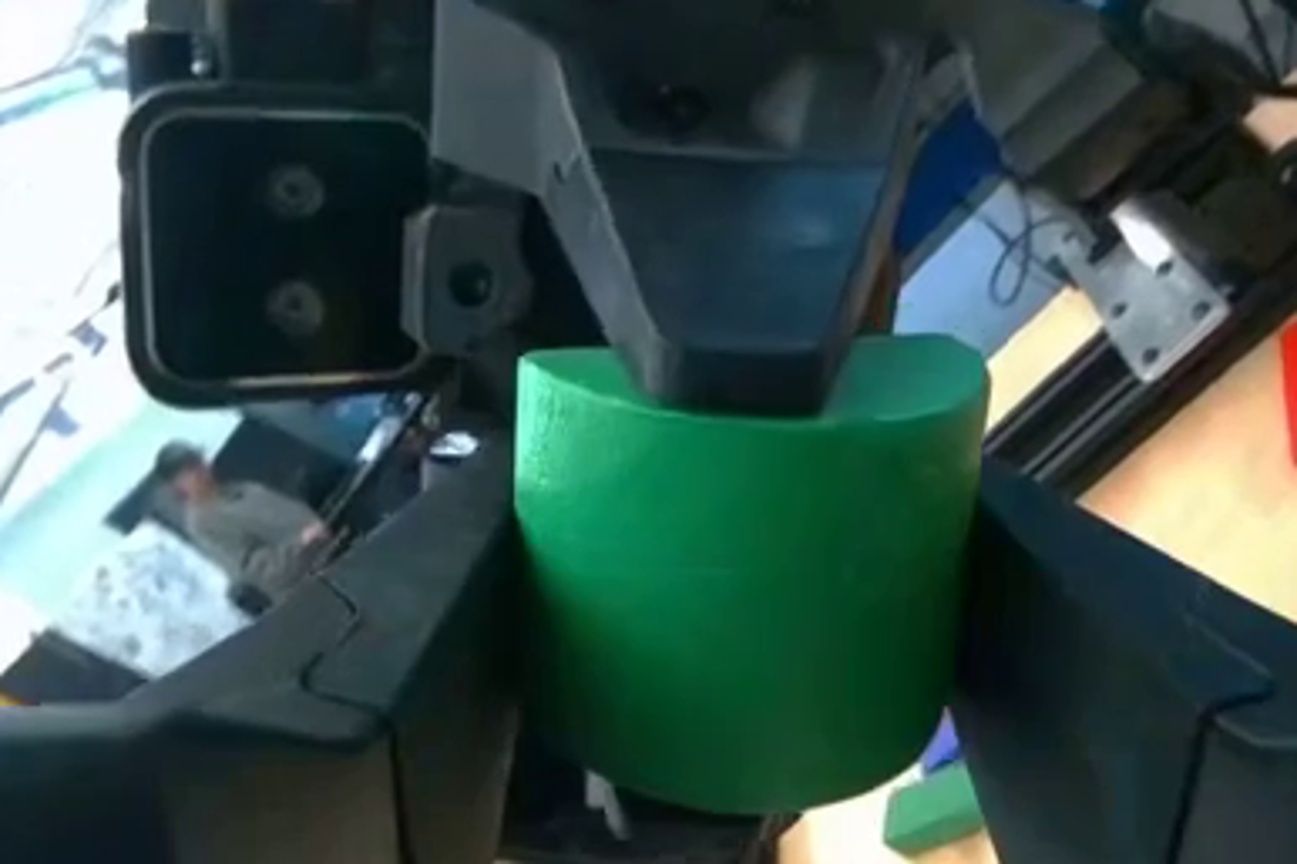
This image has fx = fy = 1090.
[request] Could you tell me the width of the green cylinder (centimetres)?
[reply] ~3.3 cm
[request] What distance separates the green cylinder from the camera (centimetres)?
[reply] ~7.5 cm
